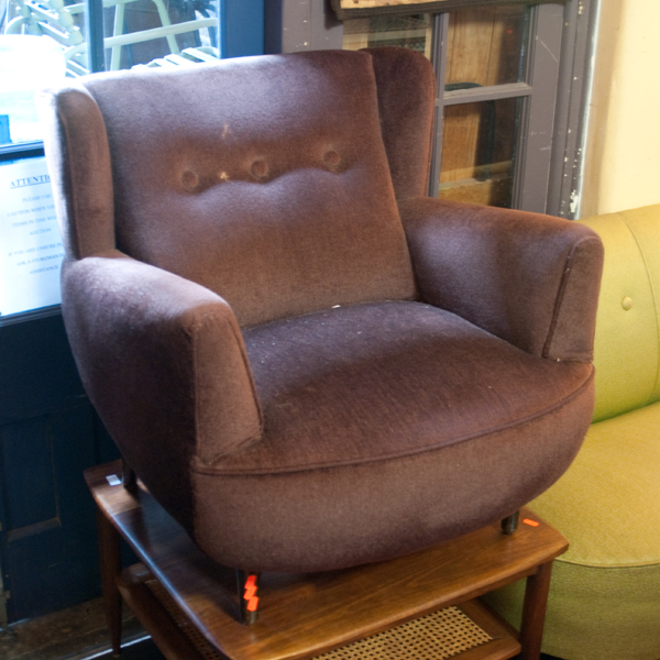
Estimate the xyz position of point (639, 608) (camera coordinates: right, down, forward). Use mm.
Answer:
(476, 429, 1238)

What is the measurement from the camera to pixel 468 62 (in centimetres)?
181

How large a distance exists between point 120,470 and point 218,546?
477mm

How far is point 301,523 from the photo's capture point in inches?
36.0

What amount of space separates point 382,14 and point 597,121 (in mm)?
686

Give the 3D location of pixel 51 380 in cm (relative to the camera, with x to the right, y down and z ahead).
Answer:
(-50, 9, 145)

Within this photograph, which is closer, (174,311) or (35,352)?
(174,311)

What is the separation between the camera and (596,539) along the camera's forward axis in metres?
1.23

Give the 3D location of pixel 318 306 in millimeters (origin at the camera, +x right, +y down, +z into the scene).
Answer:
(-19, -39, 1319)

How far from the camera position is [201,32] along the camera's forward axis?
1.50 m

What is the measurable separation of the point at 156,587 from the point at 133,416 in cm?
50

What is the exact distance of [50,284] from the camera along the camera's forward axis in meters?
1.43

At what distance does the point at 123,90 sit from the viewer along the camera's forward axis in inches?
47.0

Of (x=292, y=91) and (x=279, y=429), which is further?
(x=292, y=91)

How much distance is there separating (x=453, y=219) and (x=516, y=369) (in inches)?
13.1

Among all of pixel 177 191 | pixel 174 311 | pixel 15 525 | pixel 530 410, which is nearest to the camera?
pixel 174 311

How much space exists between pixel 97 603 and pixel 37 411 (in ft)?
1.41

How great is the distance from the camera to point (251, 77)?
1.31 meters

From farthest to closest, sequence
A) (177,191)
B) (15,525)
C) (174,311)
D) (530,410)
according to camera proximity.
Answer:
(15,525) > (177,191) > (530,410) > (174,311)

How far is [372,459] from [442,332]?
1.03ft

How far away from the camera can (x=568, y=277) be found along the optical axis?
1.12m

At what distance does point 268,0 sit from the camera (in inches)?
59.1
